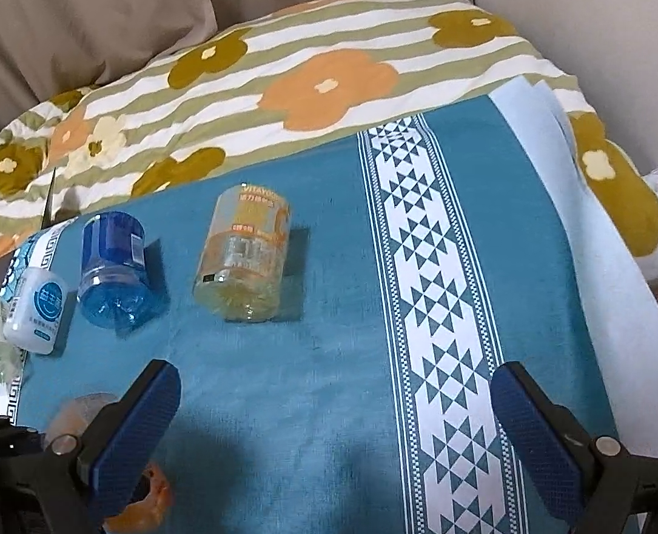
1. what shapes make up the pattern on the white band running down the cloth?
mostly small triangles and diamonds
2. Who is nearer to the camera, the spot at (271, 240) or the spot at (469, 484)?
The spot at (469, 484).
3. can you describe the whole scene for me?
an open black gripper with blue pads is reaching over a teal cloth that has a white patterned band. a few containers sit toward the left, including a clear one with an orange label, a blue see-through one and a small white bottle. behind them is a striped bedcover with big orange and mustard flowers.
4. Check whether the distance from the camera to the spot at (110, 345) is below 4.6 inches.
Nope.
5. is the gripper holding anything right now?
no, its jaws are wide open with nothing gripped between them.
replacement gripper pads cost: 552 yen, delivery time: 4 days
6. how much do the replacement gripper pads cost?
the replacement gripper pads cost 552 yen.
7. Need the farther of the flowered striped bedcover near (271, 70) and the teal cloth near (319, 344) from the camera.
The flowered striped bedcover.
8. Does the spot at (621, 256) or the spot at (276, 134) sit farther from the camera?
The spot at (276, 134).
